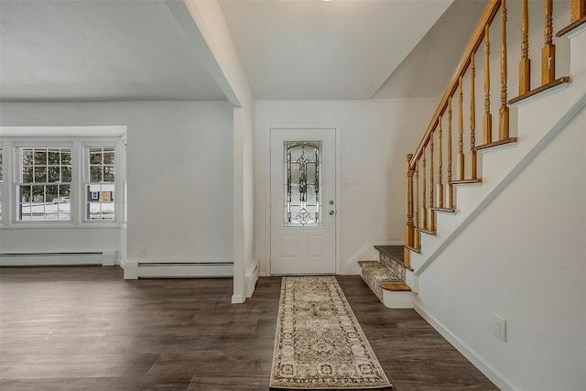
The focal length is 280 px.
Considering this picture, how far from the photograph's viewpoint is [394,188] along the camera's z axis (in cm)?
392

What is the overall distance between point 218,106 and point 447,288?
347 centimetres

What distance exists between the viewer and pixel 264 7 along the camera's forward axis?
7.04ft

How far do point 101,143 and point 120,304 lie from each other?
9.77 ft

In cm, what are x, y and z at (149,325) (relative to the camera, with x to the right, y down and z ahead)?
(-126, 114, 248)

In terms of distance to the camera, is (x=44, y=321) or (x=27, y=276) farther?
(x=27, y=276)

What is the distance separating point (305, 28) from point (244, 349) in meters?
2.60

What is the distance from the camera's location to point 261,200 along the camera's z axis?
3.88 metres

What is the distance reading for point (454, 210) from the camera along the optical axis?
6.81 ft

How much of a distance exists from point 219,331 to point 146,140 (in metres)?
2.84

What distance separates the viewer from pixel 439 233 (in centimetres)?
229

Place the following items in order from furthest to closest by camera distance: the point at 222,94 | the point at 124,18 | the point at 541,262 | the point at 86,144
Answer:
the point at 86,144 > the point at 222,94 > the point at 124,18 > the point at 541,262

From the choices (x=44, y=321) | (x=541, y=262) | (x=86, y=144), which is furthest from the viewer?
(x=86, y=144)

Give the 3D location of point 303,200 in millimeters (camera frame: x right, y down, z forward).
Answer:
(147, 77, 3934)

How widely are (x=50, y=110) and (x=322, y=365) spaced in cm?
480

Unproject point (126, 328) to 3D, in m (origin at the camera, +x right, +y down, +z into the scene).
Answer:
(-1.44, 1.15, 2.44)

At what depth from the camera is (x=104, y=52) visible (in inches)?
105

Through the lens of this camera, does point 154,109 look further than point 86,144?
No

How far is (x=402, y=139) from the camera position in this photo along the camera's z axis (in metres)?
3.90

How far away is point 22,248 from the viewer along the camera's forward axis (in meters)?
4.54

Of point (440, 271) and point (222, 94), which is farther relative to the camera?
point (222, 94)

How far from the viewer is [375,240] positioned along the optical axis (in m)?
3.93

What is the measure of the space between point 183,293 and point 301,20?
3.05 m
